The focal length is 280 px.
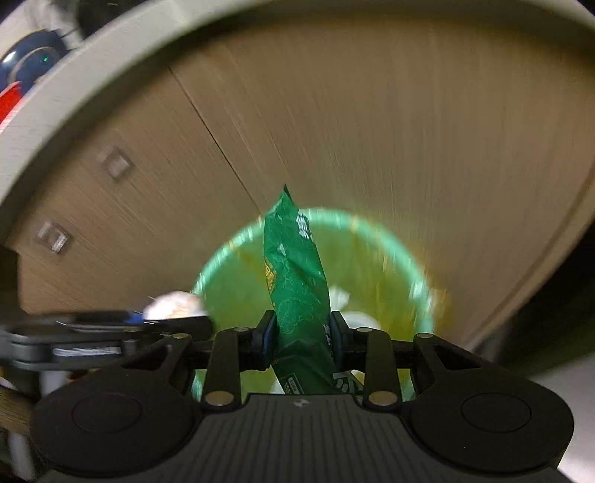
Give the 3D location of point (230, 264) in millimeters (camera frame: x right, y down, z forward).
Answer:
(-105, 20, 390)

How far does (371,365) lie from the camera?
70mm

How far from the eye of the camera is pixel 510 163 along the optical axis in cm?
16.3

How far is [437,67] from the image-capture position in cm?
14.6

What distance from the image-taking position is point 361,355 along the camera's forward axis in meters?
0.089

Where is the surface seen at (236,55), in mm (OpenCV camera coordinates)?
(-74, -217, 245)

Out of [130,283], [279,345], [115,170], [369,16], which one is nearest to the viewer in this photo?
[279,345]

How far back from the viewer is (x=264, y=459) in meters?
0.039

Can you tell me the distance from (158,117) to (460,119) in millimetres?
302

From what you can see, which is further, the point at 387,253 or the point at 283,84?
the point at 387,253

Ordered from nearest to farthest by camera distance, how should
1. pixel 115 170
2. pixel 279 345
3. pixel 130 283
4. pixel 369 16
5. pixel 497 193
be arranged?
pixel 279 345 → pixel 369 16 → pixel 497 193 → pixel 115 170 → pixel 130 283

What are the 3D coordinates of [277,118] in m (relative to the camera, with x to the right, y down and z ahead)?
(-0.031, -0.158, 0.303)

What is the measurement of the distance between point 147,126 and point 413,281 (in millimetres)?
348

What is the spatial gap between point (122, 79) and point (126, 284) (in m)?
0.251

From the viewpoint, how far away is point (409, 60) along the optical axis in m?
0.155

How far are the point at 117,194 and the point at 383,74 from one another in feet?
0.960

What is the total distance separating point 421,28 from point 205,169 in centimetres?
29.5

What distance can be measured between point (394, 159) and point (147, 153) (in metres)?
0.269

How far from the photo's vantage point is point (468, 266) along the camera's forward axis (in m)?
0.292

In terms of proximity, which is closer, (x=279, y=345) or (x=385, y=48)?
(x=279, y=345)

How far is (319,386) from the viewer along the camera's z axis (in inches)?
4.21

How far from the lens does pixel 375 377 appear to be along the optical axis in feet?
0.209

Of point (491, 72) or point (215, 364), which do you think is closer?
point (215, 364)
